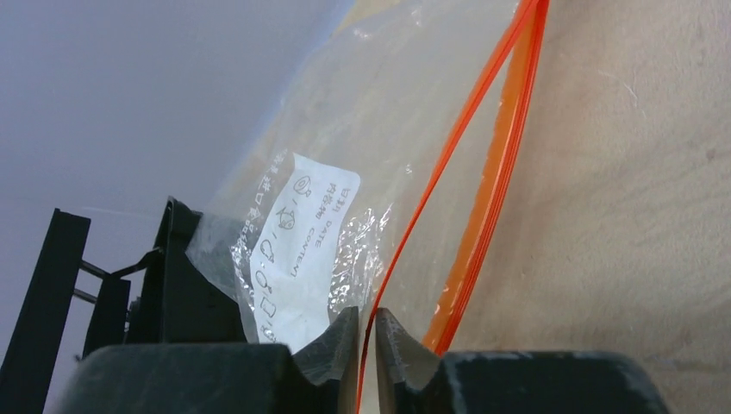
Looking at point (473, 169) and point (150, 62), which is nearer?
point (473, 169)

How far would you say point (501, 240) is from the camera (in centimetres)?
17.8

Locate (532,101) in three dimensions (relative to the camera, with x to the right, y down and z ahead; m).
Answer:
(0.076, -0.053, 0.177)

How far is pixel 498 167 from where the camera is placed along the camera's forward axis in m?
0.185

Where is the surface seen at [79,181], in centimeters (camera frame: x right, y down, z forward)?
(-50.5, -5.3, 63.9)

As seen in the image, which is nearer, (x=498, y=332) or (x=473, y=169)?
(x=498, y=332)

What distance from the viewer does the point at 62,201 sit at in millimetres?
692

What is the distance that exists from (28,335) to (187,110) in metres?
0.323

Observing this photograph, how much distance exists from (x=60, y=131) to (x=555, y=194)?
0.635 meters

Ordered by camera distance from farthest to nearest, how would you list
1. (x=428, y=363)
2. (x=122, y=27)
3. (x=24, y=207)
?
(x=24, y=207), (x=122, y=27), (x=428, y=363)

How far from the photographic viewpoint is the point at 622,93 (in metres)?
0.144

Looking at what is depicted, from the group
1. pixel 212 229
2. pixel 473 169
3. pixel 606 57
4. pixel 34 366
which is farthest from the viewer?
pixel 212 229

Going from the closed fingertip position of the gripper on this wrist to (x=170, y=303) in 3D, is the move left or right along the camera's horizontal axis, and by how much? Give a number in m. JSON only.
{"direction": "left", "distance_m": 0.159}

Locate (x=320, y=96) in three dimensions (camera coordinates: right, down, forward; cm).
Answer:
(-5.3, -11.8, 38.0)

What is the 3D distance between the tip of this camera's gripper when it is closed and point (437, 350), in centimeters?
7.2

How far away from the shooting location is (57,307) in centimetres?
28.5

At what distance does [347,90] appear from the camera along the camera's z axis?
33.4 centimetres

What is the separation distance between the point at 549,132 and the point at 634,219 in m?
0.053

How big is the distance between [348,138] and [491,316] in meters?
0.194

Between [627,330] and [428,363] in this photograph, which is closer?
[428,363]

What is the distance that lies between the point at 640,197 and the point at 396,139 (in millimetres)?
157

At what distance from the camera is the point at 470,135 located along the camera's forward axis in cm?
20.5

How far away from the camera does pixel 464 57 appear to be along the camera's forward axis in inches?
8.64

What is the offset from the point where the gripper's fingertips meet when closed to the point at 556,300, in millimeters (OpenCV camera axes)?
(77, 0, 5)

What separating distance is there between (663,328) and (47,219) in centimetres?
88.9

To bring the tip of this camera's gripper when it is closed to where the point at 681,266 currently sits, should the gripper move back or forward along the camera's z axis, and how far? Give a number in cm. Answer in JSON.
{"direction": "back", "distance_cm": 2.6}

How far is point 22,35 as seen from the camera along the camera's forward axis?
0.380 m
